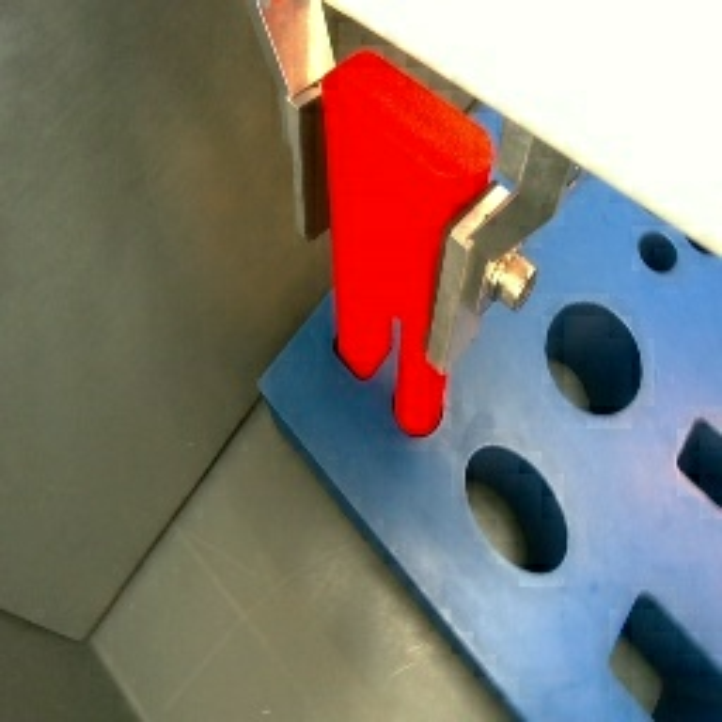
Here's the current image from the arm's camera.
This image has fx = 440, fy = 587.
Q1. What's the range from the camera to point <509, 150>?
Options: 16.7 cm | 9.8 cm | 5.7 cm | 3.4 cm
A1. 9.8 cm

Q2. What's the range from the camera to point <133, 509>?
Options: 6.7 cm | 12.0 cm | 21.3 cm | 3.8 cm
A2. 21.3 cm

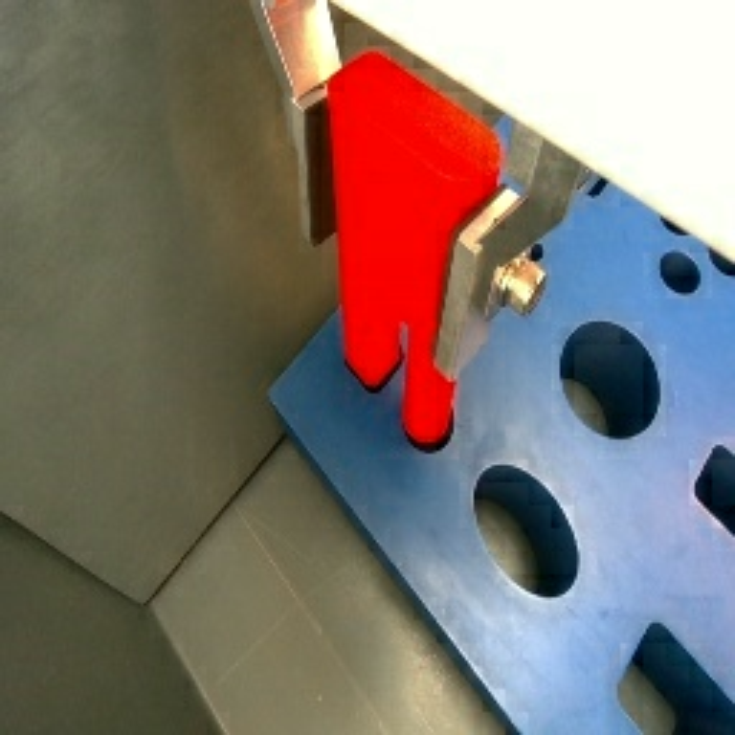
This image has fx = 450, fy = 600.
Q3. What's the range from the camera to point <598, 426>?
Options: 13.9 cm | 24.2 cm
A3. 24.2 cm

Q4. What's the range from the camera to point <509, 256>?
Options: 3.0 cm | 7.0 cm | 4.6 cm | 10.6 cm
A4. 10.6 cm

